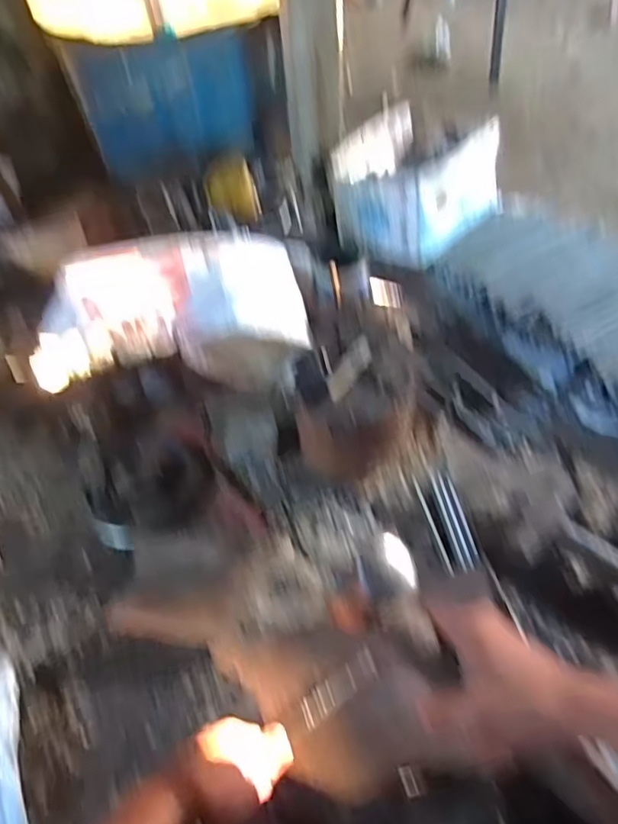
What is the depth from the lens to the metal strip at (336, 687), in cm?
53.1
